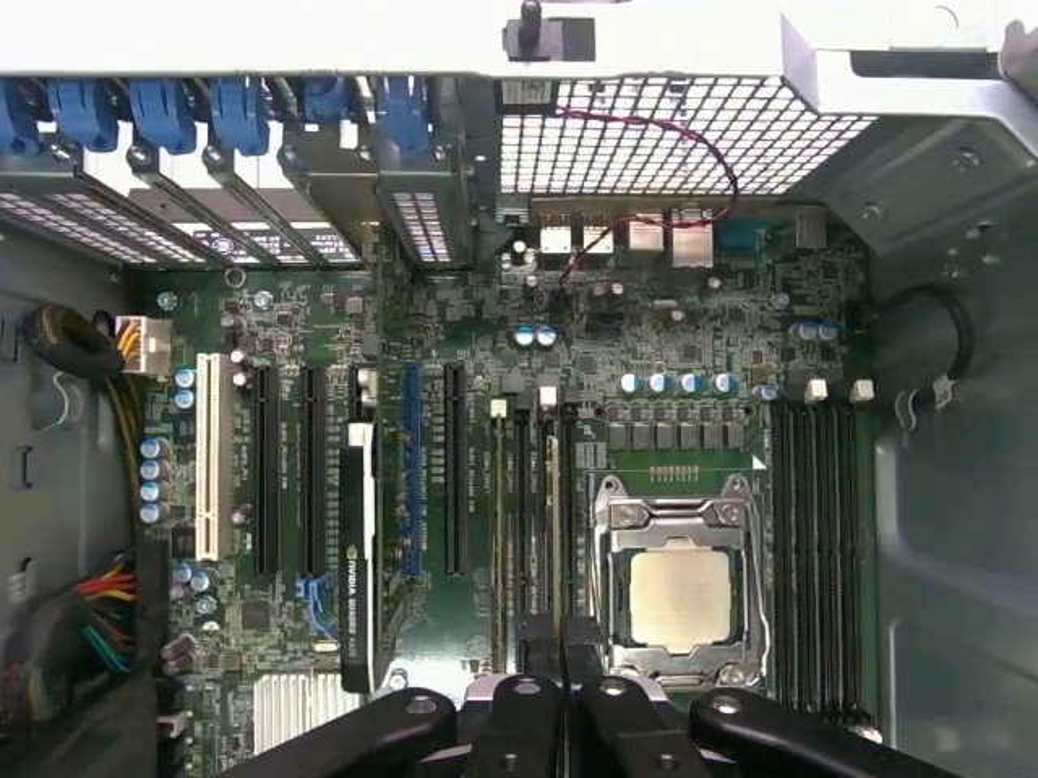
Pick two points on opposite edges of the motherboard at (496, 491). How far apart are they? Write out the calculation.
Actual size ≈ 31.3 cm
Edges: (148, 522), (867, 458)
Size in pixels = √((867 − 148)² + (522 − 458)²) = 722 px
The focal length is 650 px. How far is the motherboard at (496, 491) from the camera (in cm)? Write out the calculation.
Distance from the camera = focal length × actual size ÷ size in pixels = 650 × 31.3 ÷ 722 = 28.2 cm
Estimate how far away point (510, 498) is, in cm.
27.9
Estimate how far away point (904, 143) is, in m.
0.193
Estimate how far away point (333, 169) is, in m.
0.174
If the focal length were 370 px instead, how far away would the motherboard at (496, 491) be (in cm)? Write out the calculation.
Distance from the camera = focal length × actual size ÷ size in pixels = 370 × 31.3 ÷ 722 = 16.0 cm
